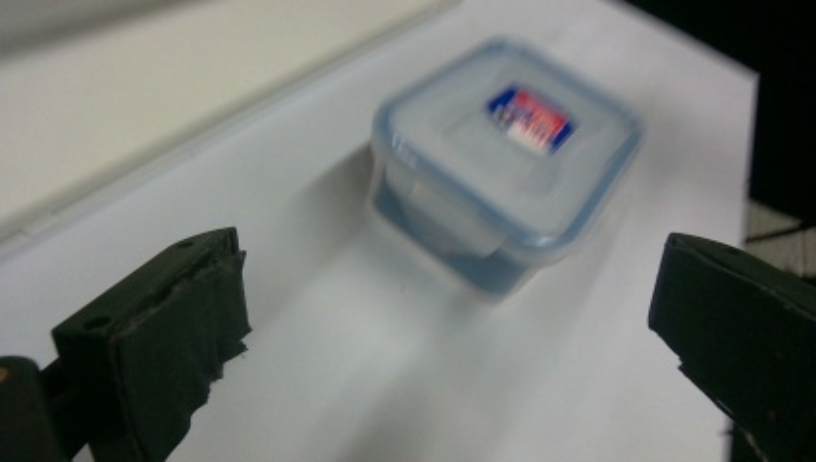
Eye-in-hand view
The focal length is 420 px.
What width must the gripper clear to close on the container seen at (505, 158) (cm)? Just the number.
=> 9.0
